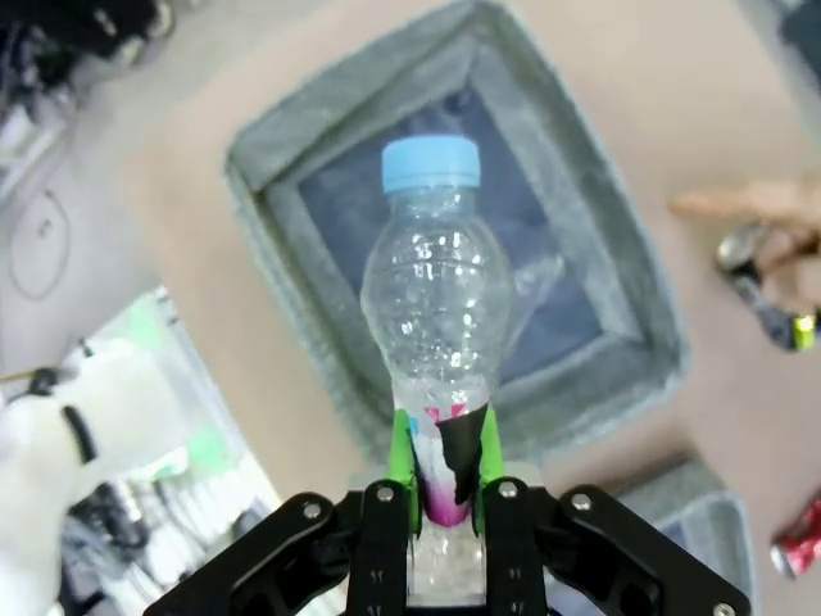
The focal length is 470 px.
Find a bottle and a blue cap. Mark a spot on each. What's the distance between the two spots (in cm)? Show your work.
Bottle: pixel (438, 285), depth ~ 12.9 cm
Blue cap: pixel (420, 161), depth ~ 13.3 cm
Offset in the image plane ~ 3.7 cm
Depth offset = 13.3 - 12.9 = 0.4 cm
Total distance = sqrt(offset in the image plane**2 + depth offset**2) = sqrt(3.7**2 + 0.4**2) = 3.7 cm
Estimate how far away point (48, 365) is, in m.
1.396
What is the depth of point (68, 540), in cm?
54.8
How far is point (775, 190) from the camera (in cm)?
20.5
